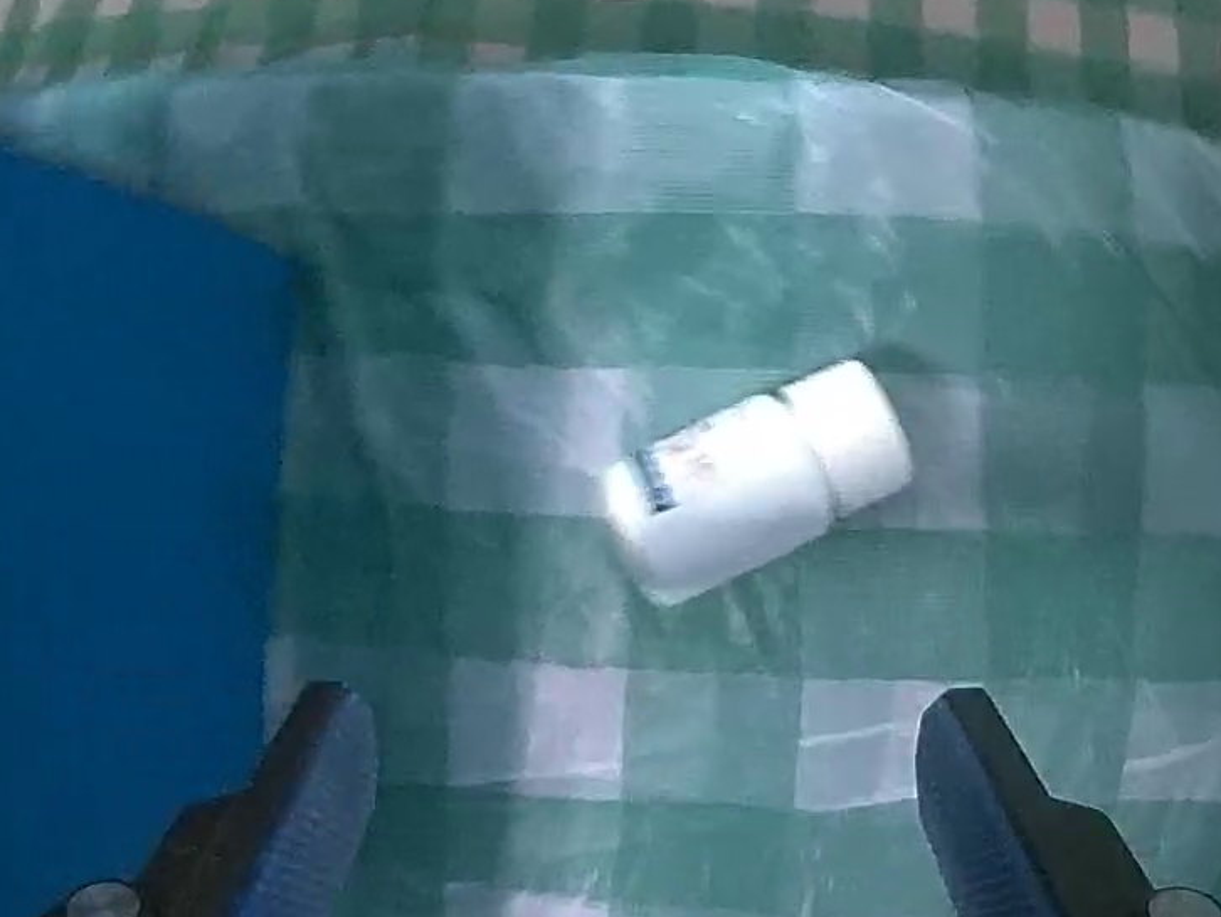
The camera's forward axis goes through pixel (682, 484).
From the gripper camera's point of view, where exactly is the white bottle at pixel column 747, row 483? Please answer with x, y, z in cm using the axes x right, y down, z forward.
1.7, 0.6, 17.0
